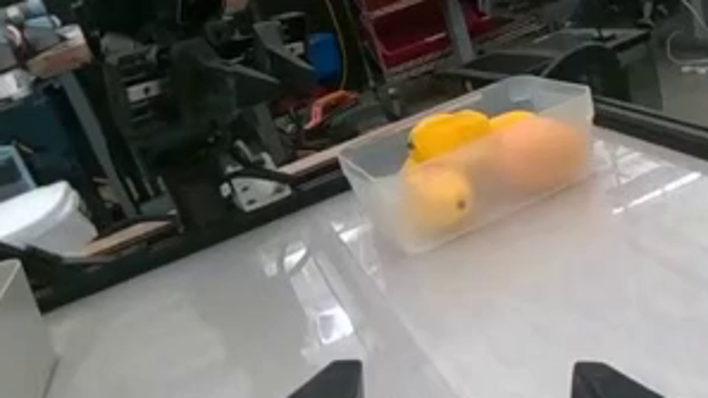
farther target (the surface at <411, 8>, the surface at <318, 291>): The surface at <411, 8>.
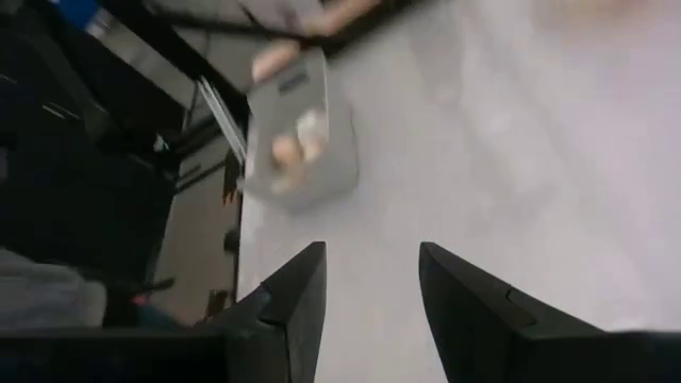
farther target (the surface at <95, 190>, the surface at <526, 100>): The surface at <95, 190>.
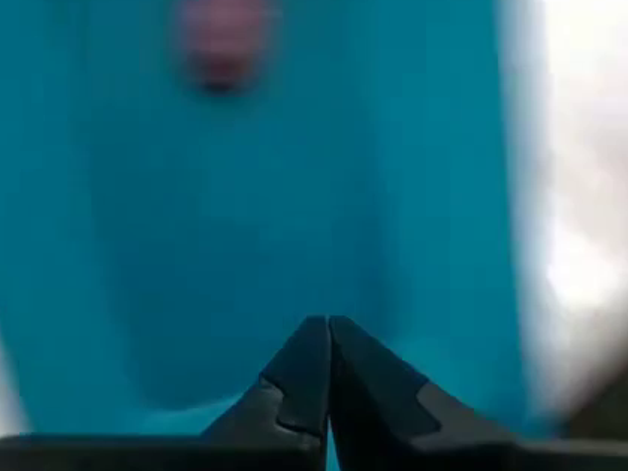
farther target (the surface at <90, 136>, the surface at <579, 108>): The surface at <579, 108>.
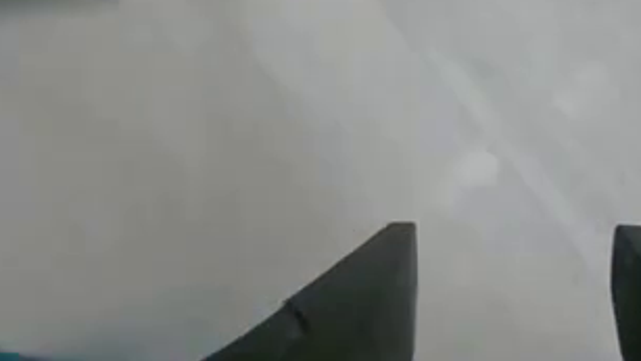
farther target (the surface at <88, 7>, the surface at <577, 284>): The surface at <88, 7>.
